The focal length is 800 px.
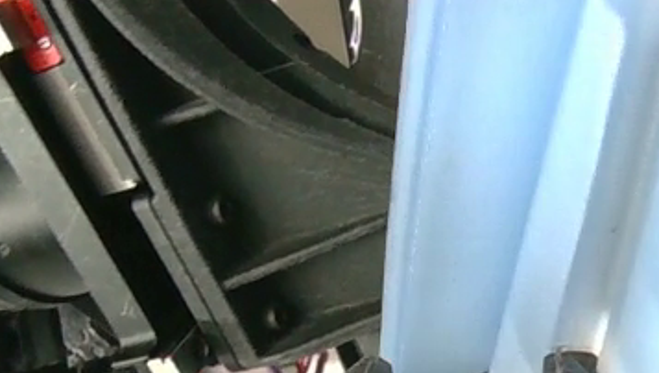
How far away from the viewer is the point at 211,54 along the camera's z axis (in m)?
0.186

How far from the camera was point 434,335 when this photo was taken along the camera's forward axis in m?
0.160

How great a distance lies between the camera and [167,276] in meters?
0.201

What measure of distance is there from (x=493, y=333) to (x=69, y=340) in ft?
0.888

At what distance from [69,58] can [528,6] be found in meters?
0.097

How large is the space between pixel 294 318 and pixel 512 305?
6.2 cm

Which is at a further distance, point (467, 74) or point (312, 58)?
point (312, 58)

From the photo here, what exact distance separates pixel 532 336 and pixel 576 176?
0.120 feet

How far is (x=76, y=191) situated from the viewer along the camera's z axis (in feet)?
0.616

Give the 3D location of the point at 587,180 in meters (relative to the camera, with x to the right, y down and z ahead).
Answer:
(0.047, -0.002, 0.143)

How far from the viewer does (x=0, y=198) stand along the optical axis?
0.207m

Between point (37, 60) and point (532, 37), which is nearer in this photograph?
point (532, 37)

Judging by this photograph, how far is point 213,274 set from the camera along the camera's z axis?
7.49 inches

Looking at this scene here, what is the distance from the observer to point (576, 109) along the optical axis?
0.142 m

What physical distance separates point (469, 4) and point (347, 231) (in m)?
0.074

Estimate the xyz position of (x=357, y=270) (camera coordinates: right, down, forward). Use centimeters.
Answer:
(0.7, 2.1, 19.7)

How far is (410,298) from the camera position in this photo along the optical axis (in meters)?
0.154

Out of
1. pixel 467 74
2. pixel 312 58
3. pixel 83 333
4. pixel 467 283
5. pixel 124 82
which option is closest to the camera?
pixel 467 74

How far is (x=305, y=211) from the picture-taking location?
0.636 feet

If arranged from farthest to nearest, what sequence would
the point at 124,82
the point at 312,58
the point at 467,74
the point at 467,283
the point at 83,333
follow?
1. the point at 83,333
2. the point at 312,58
3. the point at 124,82
4. the point at 467,283
5. the point at 467,74

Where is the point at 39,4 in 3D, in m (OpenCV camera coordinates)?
(-0.055, -0.035, 0.179)

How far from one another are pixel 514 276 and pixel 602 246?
0.020m

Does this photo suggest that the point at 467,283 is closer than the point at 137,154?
Yes
